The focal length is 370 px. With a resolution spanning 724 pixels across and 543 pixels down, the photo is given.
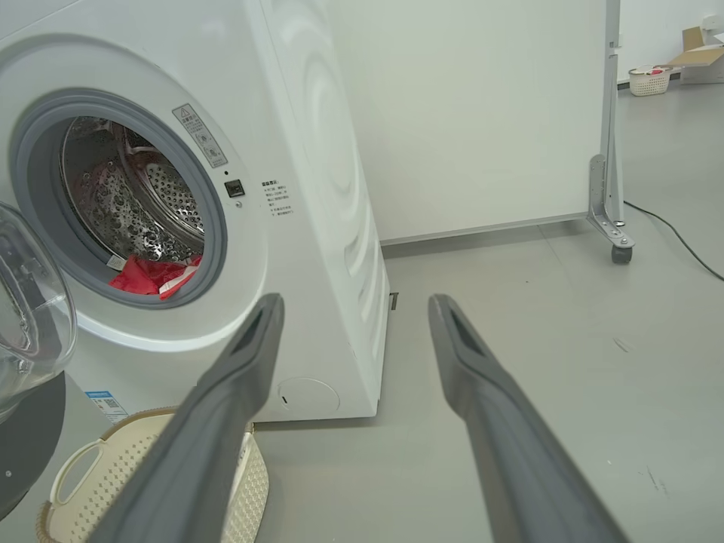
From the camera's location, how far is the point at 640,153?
4.283 ft

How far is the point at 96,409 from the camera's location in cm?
81.3

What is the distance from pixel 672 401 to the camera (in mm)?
526

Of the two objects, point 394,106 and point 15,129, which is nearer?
point 15,129

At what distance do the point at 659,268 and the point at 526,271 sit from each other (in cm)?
24.9

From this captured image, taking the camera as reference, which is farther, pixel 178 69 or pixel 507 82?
pixel 507 82

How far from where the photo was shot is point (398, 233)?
104.3 cm

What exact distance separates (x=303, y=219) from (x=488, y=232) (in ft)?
2.593

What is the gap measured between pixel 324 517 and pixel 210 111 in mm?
521

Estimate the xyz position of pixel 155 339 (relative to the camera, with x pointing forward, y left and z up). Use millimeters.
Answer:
(580, 332, -110)

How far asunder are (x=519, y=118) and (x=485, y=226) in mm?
273

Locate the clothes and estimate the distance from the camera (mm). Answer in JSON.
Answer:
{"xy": [153, 276], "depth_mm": 576}

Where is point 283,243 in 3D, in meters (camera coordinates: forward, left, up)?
(0.452, 0.097, 0.035)

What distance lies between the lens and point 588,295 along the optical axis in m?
0.764

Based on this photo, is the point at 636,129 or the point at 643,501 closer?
the point at 643,501

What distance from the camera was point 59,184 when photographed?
0.512 meters

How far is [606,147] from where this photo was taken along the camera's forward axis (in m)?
0.884

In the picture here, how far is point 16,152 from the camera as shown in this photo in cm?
43.6

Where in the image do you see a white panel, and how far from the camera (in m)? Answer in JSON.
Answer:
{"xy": [478, 113], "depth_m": 0.872}

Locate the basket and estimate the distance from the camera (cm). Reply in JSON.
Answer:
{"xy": [99, 467], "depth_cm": 52.0}
